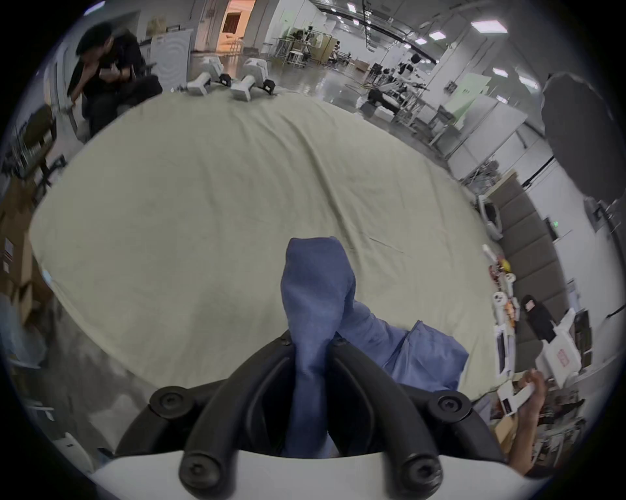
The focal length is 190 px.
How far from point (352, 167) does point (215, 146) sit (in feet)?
1.237

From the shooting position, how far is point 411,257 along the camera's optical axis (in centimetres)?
40.2

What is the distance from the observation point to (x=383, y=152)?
63.5cm

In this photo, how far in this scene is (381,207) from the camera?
448 mm

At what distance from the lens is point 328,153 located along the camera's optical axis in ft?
1.597

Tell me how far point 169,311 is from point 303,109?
2.597 ft

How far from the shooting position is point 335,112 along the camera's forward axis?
708mm

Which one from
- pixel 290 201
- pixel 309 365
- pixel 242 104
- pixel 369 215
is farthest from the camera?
pixel 242 104

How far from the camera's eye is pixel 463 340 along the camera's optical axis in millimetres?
346

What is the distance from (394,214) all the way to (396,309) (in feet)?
0.836

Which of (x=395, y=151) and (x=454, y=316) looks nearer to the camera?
(x=454, y=316)

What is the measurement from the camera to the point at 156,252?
0.228 metres

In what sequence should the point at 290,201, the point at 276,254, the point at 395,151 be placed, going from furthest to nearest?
the point at 395,151, the point at 290,201, the point at 276,254

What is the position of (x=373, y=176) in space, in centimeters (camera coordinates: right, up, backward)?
(18.2, 22.2, -50.6)

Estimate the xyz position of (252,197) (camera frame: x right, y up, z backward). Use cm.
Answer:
(-11.5, 10.3, -33.1)

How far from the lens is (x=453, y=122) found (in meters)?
2.226

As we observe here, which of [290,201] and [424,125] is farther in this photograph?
[424,125]

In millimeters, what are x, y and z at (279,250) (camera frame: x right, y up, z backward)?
(-55, 1, -301)

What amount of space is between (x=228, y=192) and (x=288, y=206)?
119 mm

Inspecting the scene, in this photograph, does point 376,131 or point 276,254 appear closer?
point 276,254

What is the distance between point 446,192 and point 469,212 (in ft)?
0.661

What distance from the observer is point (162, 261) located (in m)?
0.226

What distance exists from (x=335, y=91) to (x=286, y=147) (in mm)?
3764
